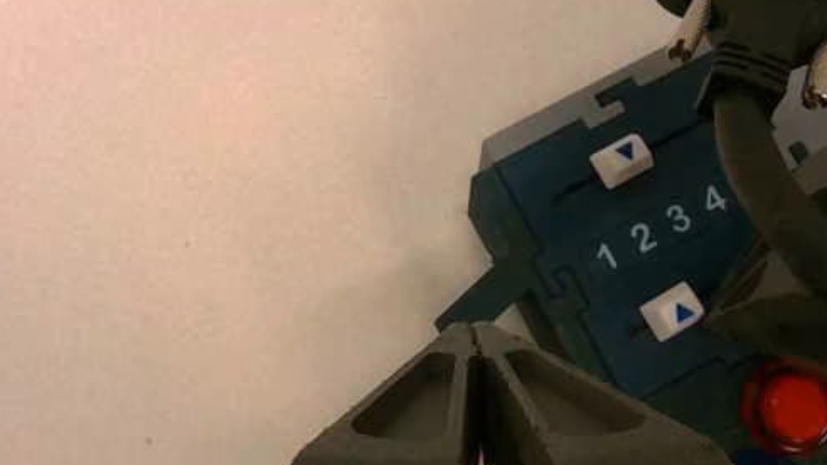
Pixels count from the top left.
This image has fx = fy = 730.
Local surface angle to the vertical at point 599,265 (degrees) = 89
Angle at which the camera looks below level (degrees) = 81
